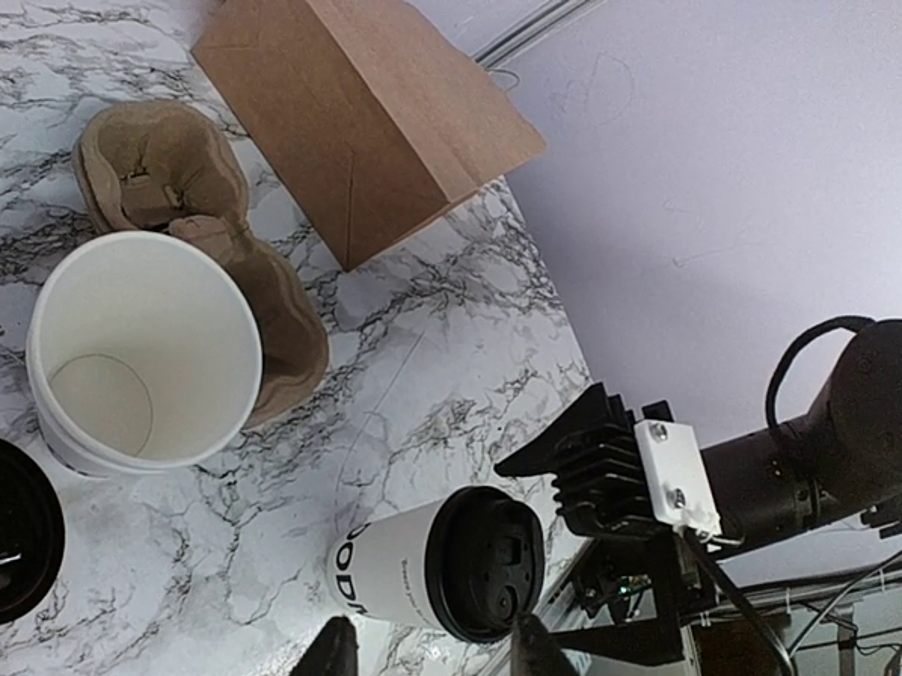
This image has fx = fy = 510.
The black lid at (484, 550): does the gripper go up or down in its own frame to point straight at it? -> down
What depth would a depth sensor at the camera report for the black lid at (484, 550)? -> 249 mm
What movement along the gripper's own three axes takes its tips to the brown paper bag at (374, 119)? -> 41 mm left, 112 mm up, 322 mm forward
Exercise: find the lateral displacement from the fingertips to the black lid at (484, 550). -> 27 mm right
